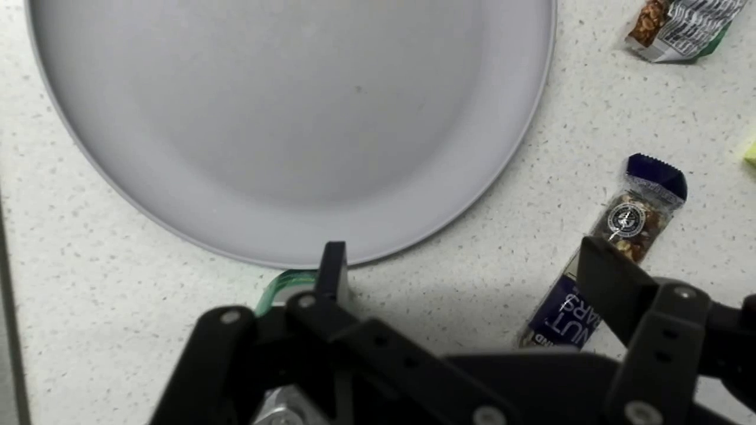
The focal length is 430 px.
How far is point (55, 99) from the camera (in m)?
0.217
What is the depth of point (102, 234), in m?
0.244
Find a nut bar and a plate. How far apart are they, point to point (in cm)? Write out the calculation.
Nut bar: pixel (636, 216), depth ≈ 26.1 cm
Plate: pixel (295, 124), depth ≈ 24.1 cm
Gap in the image plane ≈ 20.8 cm
Depth gap = 26.1 - 24.1 = 2.0 cm
Straight-line distance = √(gap in the image plane² + depth gap²) = √(20.8² + 2.0²) = 20.9 cm
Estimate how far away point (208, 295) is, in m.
0.255
